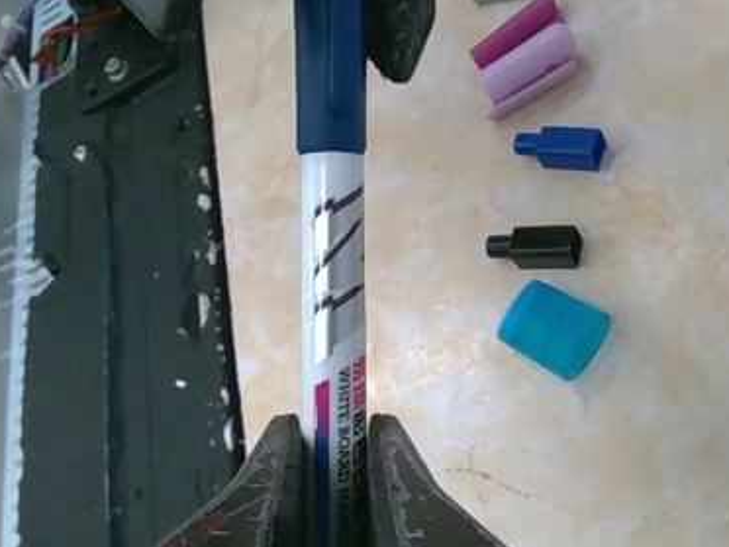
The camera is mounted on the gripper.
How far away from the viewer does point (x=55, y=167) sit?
48 centimeters

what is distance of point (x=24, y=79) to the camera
54 centimeters

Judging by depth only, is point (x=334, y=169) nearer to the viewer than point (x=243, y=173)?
yes

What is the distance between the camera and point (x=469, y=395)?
31 centimeters

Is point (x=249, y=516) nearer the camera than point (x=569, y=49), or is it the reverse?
point (x=249, y=516)

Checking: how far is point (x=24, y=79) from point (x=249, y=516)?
51 centimeters

